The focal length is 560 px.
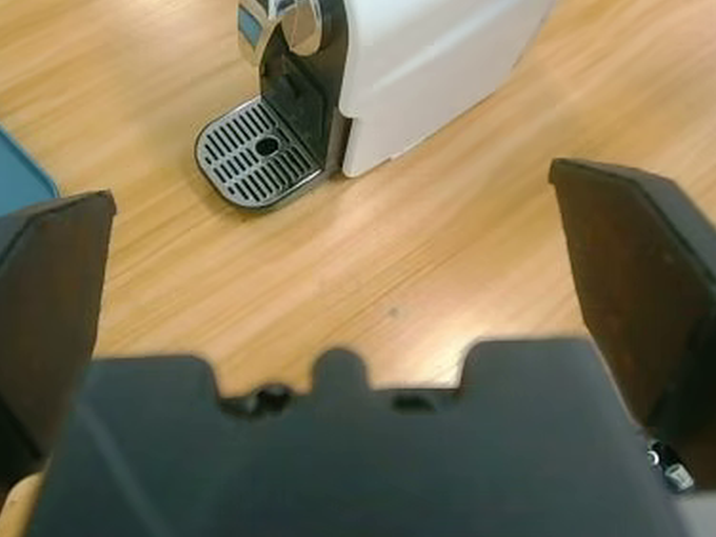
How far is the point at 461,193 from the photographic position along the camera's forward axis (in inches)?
18.42

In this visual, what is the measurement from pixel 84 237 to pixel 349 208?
0.351 metres

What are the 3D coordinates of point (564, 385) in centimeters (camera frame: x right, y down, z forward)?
(1.9, 1.1, 5.5)

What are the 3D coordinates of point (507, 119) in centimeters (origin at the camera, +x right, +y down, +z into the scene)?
(13.1, -13.1, 49.7)

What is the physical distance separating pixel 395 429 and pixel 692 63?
623mm

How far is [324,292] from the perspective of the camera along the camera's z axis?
0.425m

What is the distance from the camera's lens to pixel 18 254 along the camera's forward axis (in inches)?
3.25

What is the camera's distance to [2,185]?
0.409 meters

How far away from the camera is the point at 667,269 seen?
0.083 metres

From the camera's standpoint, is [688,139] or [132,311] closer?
[132,311]

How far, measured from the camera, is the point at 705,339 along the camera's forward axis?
0.076 m

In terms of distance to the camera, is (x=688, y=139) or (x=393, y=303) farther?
(x=688, y=139)

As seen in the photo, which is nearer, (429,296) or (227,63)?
(429,296)

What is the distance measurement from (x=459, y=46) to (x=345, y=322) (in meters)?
0.207

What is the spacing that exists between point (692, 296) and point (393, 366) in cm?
34.5

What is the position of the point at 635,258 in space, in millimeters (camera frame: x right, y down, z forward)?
(43, -2, 92)

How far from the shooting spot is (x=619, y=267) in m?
0.097

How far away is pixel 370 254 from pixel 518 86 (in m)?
0.216

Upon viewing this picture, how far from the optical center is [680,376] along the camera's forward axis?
8.1cm

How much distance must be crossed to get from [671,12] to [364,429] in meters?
0.656

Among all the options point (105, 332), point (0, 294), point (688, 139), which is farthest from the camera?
point (688, 139)

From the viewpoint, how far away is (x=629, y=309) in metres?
0.093

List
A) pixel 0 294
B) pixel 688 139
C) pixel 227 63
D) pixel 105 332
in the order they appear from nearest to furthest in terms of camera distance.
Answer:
pixel 0 294 → pixel 105 332 → pixel 227 63 → pixel 688 139
